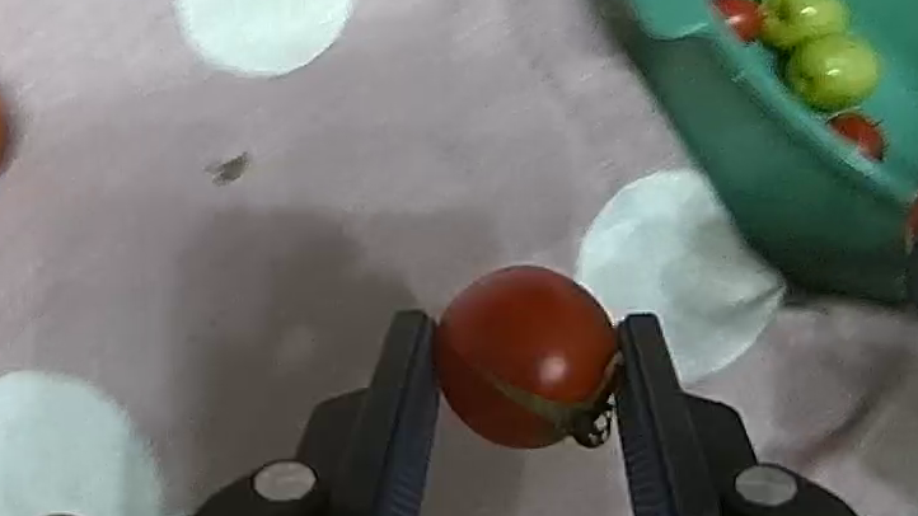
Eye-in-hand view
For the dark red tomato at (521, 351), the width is 3 centimetres.
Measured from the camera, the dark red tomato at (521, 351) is 10 centimetres away.
